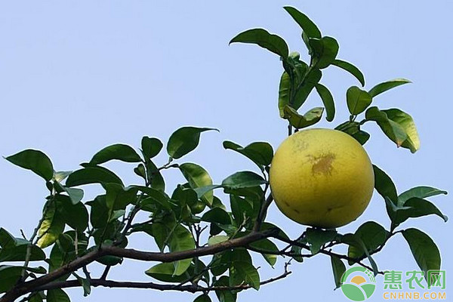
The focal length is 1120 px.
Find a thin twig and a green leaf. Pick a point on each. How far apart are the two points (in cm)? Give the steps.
Thin twig: at (156, 285), depth: about 176.4 cm
Green leaf: at (263, 41), depth: about 164.8 cm
Difference in the image plane: about 40.8 cm
Depth difference = 176.4 - 164.8 = 11.6 cm
Total distance = sqrt(difference in the image plane^2 + depth difference^2) = sqrt(40.8^2 + 11.6^2) = 42.4 cm
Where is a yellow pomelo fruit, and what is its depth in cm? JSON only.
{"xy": [322, 178], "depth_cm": 151.8}
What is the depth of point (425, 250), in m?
1.690
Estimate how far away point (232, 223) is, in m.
1.819
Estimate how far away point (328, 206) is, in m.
1.537
